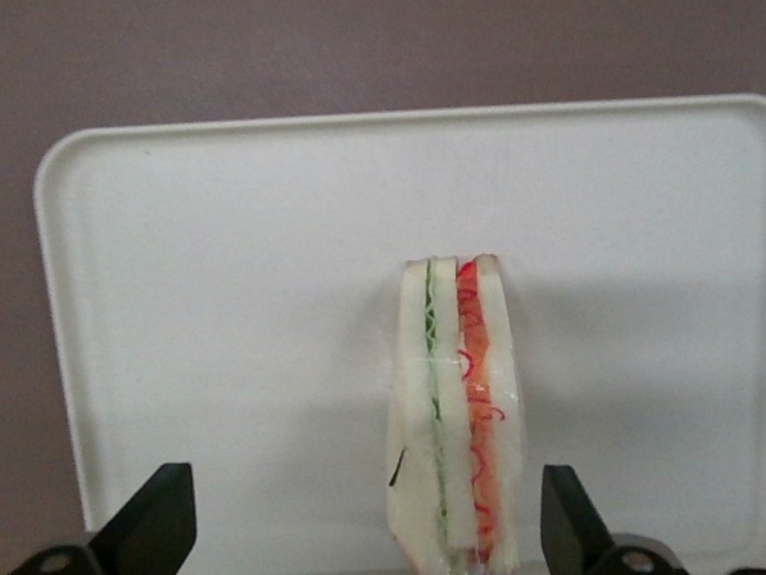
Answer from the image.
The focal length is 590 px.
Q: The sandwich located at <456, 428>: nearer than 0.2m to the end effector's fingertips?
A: yep
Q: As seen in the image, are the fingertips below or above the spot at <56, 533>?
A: above
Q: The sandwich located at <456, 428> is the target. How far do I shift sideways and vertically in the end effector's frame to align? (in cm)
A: right 2.9cm, down 2.1cm
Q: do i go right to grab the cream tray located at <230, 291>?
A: nope
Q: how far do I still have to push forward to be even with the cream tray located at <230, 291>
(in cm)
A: 14.8cm
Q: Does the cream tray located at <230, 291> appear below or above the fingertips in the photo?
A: above
